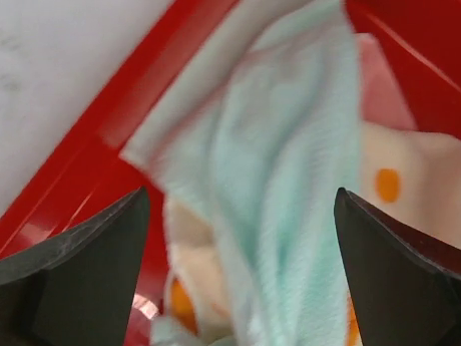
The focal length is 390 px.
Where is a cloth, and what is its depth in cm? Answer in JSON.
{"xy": [250, 139], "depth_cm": 25.9}
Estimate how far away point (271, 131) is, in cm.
25.6
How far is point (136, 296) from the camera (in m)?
0.30
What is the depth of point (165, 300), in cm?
29.5
